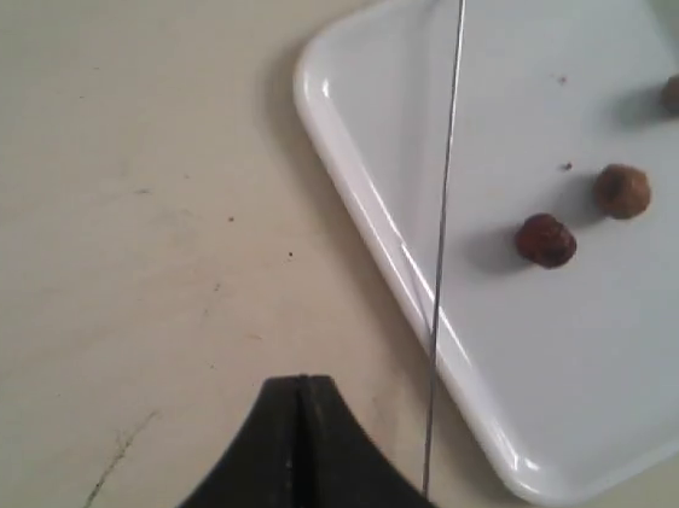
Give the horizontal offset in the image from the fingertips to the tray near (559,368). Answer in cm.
right: 13.1

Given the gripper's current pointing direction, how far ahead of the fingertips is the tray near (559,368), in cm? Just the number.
15.6

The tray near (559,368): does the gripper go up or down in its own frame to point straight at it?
down

